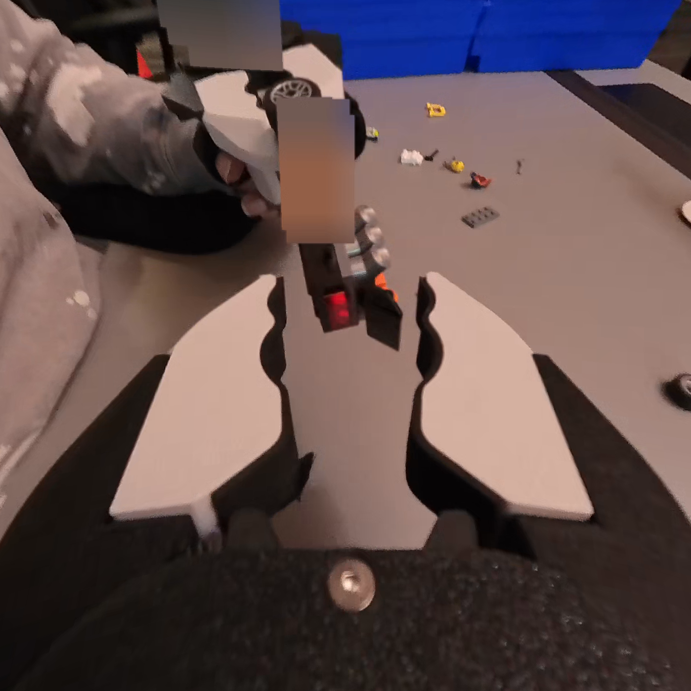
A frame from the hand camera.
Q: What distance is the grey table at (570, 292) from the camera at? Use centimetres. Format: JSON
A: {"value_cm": 29.2}
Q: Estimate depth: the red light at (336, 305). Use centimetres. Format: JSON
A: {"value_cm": 12.2}
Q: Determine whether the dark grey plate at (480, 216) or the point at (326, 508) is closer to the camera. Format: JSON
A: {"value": "point at (326, 508)"}
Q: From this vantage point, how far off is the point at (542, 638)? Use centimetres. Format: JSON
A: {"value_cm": 4.8}
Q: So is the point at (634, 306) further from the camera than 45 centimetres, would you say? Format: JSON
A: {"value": false}
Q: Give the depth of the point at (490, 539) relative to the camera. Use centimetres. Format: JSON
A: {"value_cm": 6.9}
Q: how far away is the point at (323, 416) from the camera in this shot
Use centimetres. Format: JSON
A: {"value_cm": 23.6}
